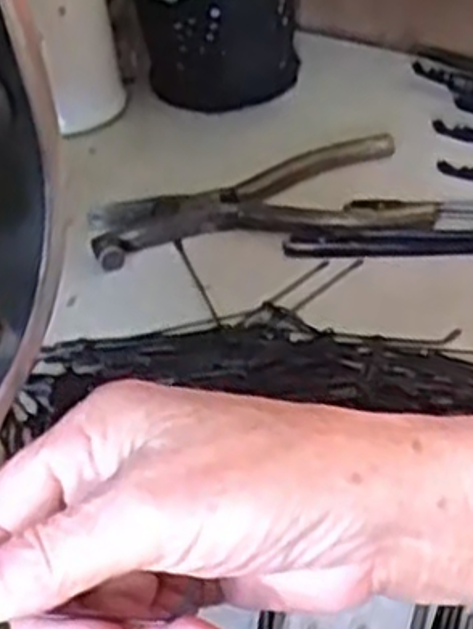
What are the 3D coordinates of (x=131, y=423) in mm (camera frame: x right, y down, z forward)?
(-26, 27, 265)

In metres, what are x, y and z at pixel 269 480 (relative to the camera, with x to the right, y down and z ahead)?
(0.007, 0.038, 0.245)

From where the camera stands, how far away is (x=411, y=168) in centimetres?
54.7

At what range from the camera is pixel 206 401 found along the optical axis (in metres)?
0.263

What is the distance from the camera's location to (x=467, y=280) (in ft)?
1.531

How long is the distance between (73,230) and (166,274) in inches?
2.42

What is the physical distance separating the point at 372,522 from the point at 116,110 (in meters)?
0.422

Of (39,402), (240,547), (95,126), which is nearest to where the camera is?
(240,547)

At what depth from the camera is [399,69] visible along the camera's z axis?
645 mm

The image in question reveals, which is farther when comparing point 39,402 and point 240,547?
point 39,402

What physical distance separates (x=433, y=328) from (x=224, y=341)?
3.40 inches

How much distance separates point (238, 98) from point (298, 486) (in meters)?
0.410

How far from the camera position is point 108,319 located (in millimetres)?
488

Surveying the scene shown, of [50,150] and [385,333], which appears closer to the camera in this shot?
[50,150]

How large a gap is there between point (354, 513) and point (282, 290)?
237mm

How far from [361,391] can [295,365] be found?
0.031 meters

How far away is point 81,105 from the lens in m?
0.610

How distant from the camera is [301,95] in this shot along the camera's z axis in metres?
0.639

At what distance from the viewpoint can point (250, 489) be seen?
245 mm

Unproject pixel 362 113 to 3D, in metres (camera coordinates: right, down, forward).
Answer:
(0.071, -0.110, 0.611)

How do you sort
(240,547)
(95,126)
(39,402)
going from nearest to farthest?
(240,547), (39,402), (95,126)

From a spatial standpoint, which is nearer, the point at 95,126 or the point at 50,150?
the point at 50,150

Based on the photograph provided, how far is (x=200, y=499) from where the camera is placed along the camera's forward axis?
0.244 metres
